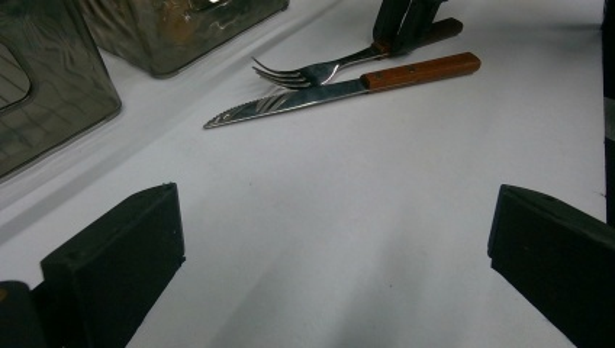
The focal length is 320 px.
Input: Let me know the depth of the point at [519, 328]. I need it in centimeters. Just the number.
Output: 13
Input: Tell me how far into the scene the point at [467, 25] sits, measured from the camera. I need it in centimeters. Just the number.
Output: 30
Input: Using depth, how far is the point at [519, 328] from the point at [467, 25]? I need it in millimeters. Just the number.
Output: 277
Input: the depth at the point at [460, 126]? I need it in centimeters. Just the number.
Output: 21
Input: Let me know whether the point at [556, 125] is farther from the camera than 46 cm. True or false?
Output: False
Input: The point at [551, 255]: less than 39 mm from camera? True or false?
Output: False
